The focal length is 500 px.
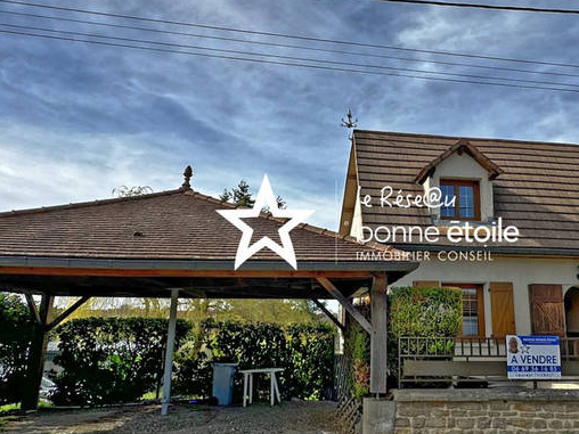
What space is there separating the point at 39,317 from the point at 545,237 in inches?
523

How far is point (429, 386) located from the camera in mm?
8305

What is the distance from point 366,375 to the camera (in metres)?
8.97

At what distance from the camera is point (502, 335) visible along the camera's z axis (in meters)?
11.3

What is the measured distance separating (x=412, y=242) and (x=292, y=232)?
176 inches

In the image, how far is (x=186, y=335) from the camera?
14.7 m

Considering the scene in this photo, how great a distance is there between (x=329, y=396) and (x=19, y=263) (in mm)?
9471

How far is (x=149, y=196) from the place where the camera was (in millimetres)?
11504

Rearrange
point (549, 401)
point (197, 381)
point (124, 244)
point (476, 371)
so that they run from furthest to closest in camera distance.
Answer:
point (197, 381)
point (476, 371)
point (124, 244)
point (549, 401)

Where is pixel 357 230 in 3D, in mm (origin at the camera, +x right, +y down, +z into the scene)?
(2029, 417, 14127)

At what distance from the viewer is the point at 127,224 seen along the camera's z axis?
992cm

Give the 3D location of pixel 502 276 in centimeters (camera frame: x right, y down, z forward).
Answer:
(549, 154, 1214)

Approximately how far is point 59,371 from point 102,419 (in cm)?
362

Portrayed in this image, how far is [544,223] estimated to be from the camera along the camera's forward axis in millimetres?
12838

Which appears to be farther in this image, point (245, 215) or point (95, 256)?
point (245, 215)

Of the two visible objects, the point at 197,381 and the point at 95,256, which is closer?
the point at 95,256

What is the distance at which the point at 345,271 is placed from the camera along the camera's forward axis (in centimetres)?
812

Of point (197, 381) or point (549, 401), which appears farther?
point (197, 381)

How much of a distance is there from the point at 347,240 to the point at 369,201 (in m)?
4.79

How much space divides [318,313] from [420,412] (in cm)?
2038

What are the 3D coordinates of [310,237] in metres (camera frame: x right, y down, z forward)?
(0.45, 0.39, 9.02)

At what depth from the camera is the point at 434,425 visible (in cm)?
755

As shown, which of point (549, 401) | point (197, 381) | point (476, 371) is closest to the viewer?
point (549, 401)
